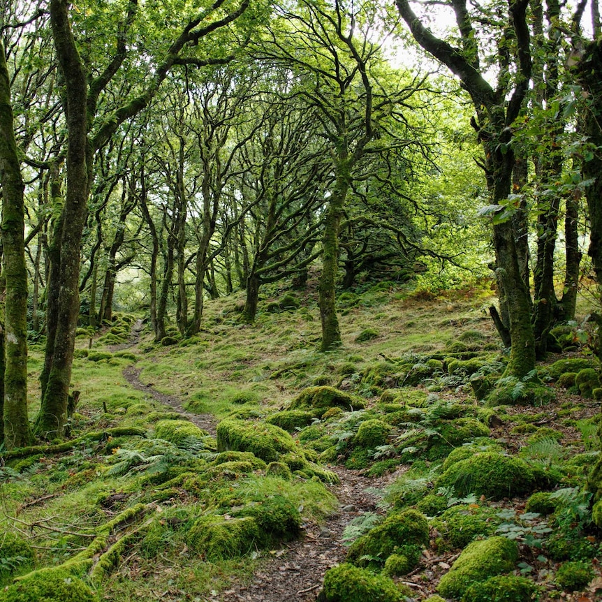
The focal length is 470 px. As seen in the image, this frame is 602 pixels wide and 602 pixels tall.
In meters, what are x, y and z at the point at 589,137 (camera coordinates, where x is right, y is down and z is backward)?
(2.14, -1.21, -3.44)

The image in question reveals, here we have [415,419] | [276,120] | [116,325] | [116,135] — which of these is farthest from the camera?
[116,325]

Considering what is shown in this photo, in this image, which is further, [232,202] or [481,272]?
[232,202]

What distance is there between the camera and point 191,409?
12219mm

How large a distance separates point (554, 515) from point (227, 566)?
287 centimetres

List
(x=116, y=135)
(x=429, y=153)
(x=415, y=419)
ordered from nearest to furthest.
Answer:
(x=415, y=419)
(x=116, y=135)
(x=429, y=153)

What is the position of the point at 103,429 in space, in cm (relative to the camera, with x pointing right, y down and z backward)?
(-403, 262, -947)

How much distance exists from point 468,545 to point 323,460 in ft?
11.6

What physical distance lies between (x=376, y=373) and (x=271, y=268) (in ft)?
38.6

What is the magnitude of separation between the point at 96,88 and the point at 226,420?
24.6 feet

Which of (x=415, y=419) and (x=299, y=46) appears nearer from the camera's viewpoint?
(x=415, y=419)

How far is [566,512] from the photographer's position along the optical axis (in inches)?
146

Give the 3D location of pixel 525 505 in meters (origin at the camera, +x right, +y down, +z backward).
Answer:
(2.05, 1.87, -4.25)

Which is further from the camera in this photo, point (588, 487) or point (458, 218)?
point (458, 218)

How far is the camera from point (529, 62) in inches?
247

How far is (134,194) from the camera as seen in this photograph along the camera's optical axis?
22.0 metres

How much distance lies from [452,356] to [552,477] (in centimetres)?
651

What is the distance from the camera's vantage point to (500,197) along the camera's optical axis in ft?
25.4

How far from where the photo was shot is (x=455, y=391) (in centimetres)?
904

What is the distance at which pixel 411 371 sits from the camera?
1058 centimetres

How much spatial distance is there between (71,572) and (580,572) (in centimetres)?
377

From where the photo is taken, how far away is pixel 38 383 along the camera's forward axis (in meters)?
14.8

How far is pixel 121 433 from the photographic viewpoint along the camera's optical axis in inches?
347
